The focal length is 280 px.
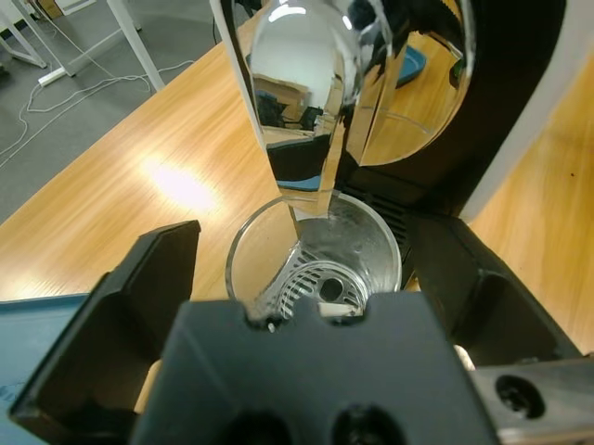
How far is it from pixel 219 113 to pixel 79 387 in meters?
0.352

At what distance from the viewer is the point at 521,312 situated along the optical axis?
0.218 feet

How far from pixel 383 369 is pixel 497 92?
0.066 metres

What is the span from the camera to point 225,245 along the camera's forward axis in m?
0.251

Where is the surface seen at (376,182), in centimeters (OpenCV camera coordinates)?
(2.9, -2.3, 10.7)

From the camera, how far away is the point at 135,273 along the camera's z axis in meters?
0.077

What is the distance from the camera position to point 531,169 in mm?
250

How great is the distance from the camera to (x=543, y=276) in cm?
20.2

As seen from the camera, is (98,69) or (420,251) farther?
(98,69)

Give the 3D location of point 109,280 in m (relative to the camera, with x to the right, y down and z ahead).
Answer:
(-0.053, 0.011, 0.076)

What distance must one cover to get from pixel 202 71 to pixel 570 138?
0.453 m

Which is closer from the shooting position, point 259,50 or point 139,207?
point 259,50

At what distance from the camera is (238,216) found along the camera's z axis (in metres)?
0.266

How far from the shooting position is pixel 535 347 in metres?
0.062

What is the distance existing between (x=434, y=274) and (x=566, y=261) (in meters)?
0.189

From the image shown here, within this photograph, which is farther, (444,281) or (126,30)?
(126,30)

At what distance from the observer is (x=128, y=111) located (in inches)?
68.44
